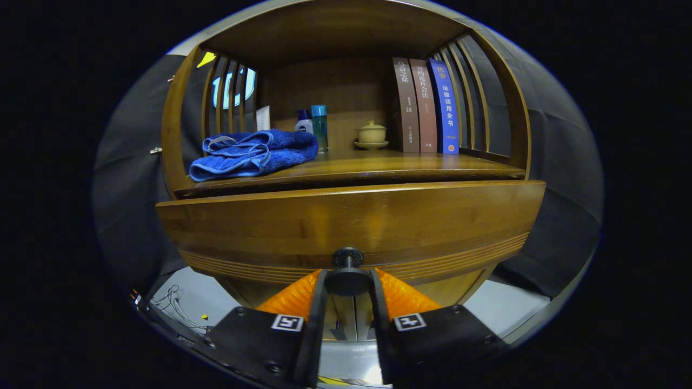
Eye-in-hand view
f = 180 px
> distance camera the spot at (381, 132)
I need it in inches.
14.9 inches
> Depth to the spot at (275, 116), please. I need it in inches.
17.3 inches
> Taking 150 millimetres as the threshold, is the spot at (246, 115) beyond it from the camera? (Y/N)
Y
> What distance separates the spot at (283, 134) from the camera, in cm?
22.7 centimetres
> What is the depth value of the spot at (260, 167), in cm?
17.5 centimetres
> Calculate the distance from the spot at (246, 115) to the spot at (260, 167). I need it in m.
0.337 metres
